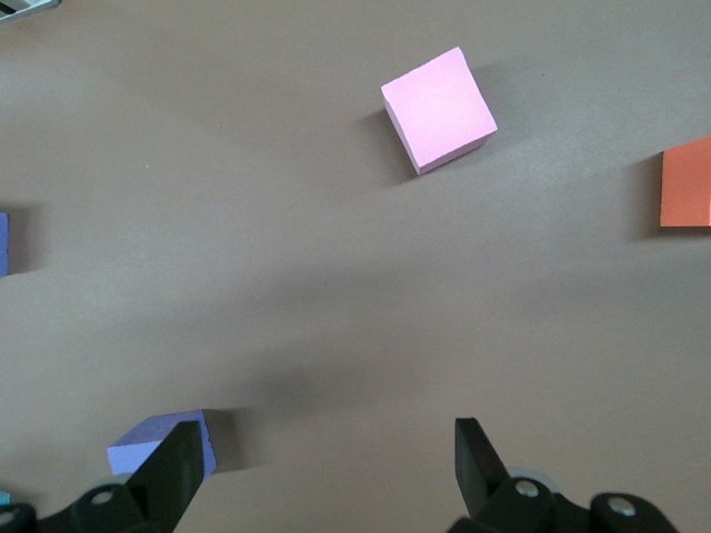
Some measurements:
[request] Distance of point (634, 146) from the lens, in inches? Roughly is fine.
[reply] 13 in
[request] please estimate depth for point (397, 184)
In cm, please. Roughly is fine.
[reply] 36 cm
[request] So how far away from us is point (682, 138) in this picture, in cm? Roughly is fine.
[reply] 33 cm
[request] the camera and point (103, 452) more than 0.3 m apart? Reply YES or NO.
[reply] YES
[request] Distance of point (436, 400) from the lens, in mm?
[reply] 375 mm
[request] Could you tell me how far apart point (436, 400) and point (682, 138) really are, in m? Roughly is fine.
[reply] 0.29 m
